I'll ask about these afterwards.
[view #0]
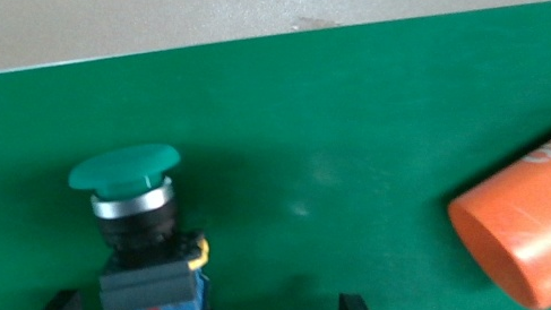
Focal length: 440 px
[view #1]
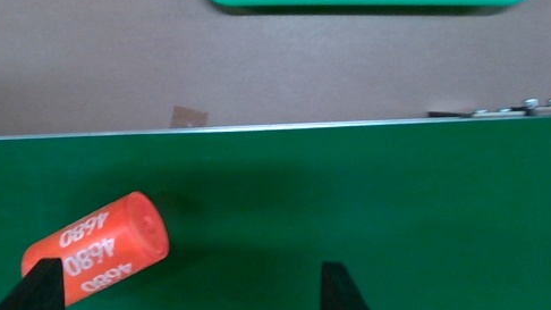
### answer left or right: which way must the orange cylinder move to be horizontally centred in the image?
right

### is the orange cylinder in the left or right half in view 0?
right

